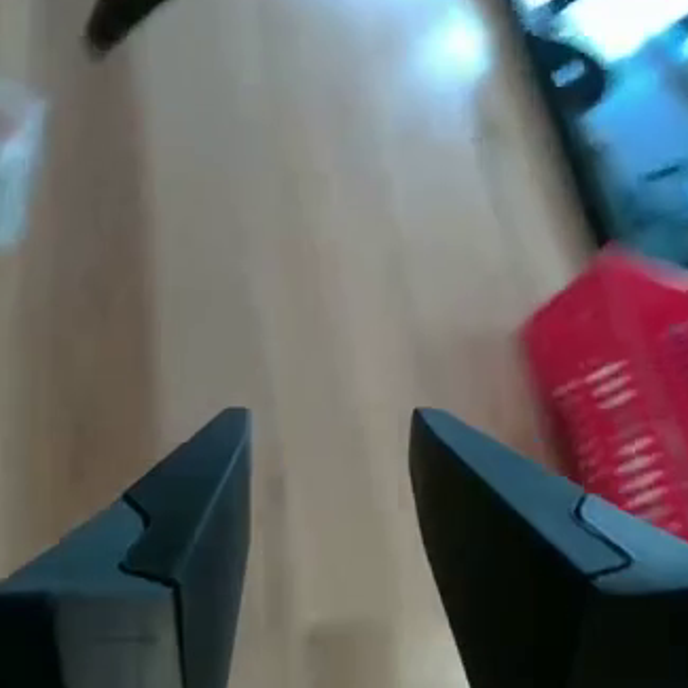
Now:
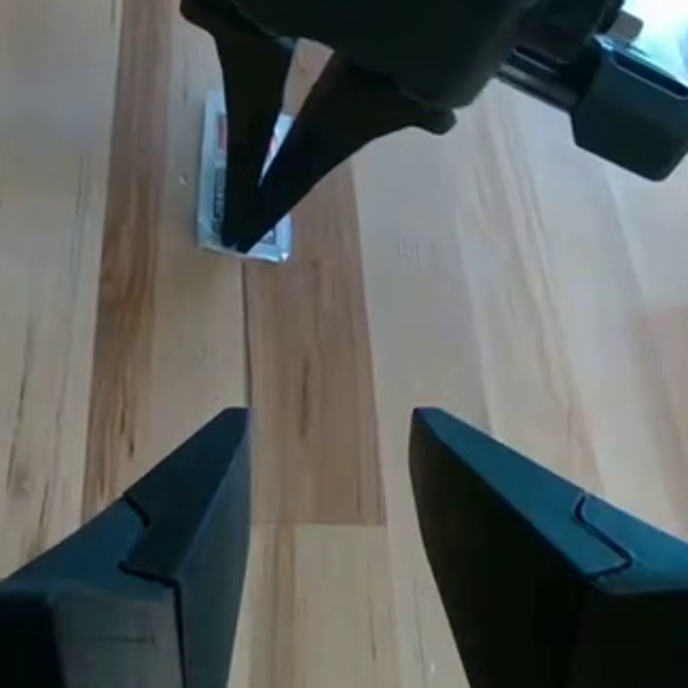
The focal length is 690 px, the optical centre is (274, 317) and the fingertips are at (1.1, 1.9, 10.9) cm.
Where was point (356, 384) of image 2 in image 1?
[143, 394]
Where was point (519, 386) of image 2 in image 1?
[310, 404]
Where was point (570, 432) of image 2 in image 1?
[356, 452]
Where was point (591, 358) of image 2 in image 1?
[376, 382]
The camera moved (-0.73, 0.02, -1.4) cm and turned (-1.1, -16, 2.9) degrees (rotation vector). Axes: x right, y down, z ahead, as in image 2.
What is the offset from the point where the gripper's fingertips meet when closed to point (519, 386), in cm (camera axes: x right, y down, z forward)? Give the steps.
In image 1: (310, 404)
Lens distortion: small
With the camera's turn undone = (310, 404) rotated by (1.1, 16, -2.9) degrees = (515, 388)
Shift in x = 515 - 519 = -4 px, too small to triangulate
Estimated depth ≈ 24.4 cm
Right of the camera = (x - centre x) * depth / focal length = (519 - 274) * 24.4 / 690 = 8.7 cm
Down from the camera = (y - centre y) * depth / focal length = (386 - 317) * 24.4 / 690 = 2.4 cm
Offset = (right, down, depth) - fingertips = (8.7, 2.4, 24.4) - (1.1, 1.9, 10.9) = (7.6, 0.5, 13.5) cm
Would closing now pinch that exact spot? no
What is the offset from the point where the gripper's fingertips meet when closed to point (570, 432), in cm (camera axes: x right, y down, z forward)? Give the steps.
In image 1: (356, 452)
Lens distortion: small
With the camera's turn undone = (356, 452) rotated by (1.1, 16, -2.9) degrees = (570, 438)
Shift in y = 438 - 432 = 6 px, too small to triangulate
Estimated depth ≈ 24.5 cm
Right of the camera = (x - centre x) * depth / focal length = (570 - 274) * 24.5 / 690 = 10.5 cm
Down from the camera = (y - centre y) * depth / focal length = (432 - 317) * 24.5 / 690 = 4.1 cm
Offset = (right, down, depth) - fingertips = (10.5, 4.1, 24.5) - (1.1, 1.9, 10.9) = (9.4, 2.2, 13.6) cm
Would closing now pinch that exact spot? no
